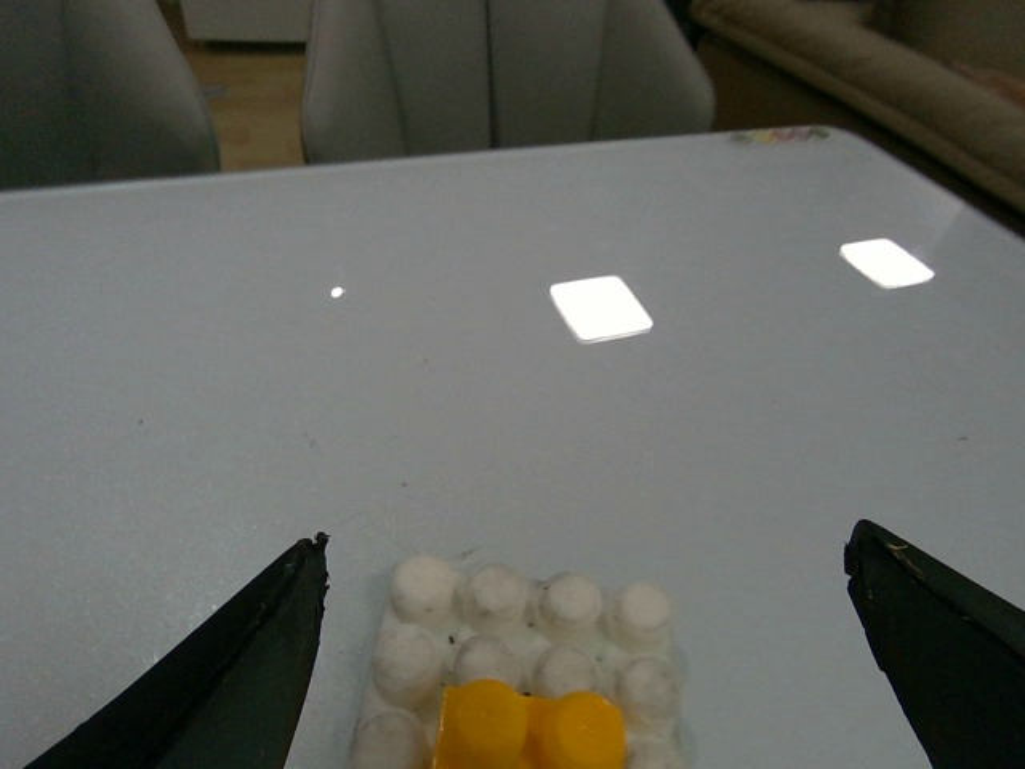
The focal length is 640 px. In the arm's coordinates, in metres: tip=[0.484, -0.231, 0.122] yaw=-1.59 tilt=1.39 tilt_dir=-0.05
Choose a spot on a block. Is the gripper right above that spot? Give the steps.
Block: pixel (529, 729)
Where the gripper would land: below the picture
Offset right in the picture ~ 0.017 m
Offset up in the picture ~ 0.020 m
Picture right, in the arm's axes = (cos(yaw), sin(yaw)) = (cos(-1.59), sin(-1.59)) = (-0.019, -1.000)
Picture up, in the arm's axes = (-sin(yaw), cos(yaw)) = (1.000, -0.019)
Move = offset right * picture right + offset up * picture up = 0.017 * (-0.019, -1.000) + 0.020 * (1.000, -0.019) = (0.020, -0.017) m
Goal = tip + move = (0.484, -0.231) + (0.020, -0.017) = (0.504, -0.248) m
Length of the move = sqrt(0.020**2 + (-0.017)**2) = 0.026 m
Lined up (within 0.02 m)? 0.026 >= 0.02, so no
